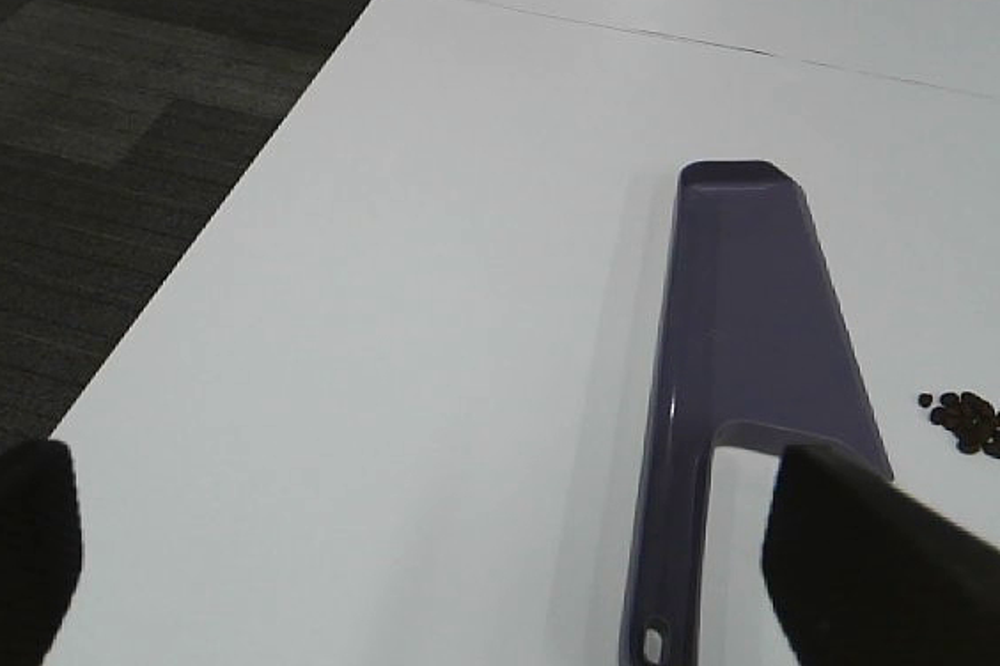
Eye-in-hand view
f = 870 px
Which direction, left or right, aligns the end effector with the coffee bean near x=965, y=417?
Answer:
The coffee bean near x=965, y=417? right.
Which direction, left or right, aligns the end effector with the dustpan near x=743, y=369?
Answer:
The dustpan near x=743, y=369? right.
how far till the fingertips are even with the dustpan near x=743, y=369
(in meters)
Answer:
Estimated 0.299 m.
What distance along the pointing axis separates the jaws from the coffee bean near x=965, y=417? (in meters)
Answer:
Around 0.278 m to go.
